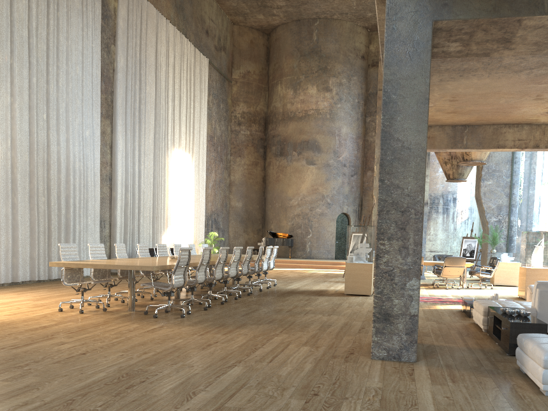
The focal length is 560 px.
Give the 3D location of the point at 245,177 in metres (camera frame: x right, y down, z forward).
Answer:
(-1.40, -1.39, 28.59)

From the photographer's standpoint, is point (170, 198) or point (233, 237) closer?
point (170, 198)

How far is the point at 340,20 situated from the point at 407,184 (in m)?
23.8

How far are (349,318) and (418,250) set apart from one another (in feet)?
10.7

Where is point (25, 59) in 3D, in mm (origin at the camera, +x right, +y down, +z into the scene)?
(-5450, -3149, 12915)

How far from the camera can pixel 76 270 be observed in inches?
340

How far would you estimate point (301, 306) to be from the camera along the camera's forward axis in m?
9.94

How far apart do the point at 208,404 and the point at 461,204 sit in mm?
24084

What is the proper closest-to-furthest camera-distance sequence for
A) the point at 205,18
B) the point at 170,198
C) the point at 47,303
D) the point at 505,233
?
the point at 47,303 < the point at 505,233 < the point at 170,198 < the point at 205,18

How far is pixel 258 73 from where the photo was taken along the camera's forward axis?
29.3m

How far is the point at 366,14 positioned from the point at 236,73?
6.65 metres

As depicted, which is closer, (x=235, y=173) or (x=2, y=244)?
(x=2, y=244)

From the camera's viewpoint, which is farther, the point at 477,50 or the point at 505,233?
the point at 505,233

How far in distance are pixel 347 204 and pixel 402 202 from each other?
72.5 ft

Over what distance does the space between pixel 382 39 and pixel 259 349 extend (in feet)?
14.7

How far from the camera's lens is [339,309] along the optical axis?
379 inches

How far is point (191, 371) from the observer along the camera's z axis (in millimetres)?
4723

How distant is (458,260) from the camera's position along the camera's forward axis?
14704 mm

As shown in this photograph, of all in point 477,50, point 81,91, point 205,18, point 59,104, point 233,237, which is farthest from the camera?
point 233,237

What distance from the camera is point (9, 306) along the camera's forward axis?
8745 millimetres

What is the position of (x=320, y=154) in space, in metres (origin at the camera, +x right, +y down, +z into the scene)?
(2.21, -2.39, 27.20)

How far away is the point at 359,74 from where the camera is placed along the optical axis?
28.2m

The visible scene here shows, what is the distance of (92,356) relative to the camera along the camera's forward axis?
5.24m
